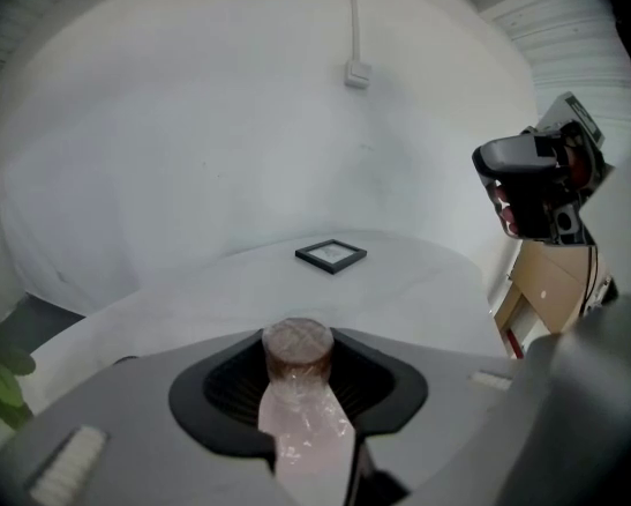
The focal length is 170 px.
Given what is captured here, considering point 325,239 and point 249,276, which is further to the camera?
point 325,239

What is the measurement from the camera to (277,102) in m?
0.466

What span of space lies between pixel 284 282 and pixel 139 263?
774mm

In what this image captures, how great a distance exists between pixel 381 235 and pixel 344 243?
0.251 m

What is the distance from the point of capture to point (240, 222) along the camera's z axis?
60.2 centimetres

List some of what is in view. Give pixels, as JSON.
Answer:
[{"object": "bottle", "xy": [298, 350]}]

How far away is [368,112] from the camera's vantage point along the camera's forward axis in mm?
534

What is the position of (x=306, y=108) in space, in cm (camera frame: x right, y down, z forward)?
(-2.3, -50.0, 49.2)

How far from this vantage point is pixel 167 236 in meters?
0.556

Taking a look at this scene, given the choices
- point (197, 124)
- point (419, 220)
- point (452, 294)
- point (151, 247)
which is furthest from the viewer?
point (419, 220)

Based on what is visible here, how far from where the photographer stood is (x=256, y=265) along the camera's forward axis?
377 mm

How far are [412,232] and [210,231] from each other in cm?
87.7

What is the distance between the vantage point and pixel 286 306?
260mm

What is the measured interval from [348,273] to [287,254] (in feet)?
0.527

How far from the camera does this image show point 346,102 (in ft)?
1.661

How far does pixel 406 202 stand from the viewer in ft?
2.326

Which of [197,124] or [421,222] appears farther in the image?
[421,222]

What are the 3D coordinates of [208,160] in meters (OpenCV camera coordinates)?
(-0.368, -0.323, 0.492)
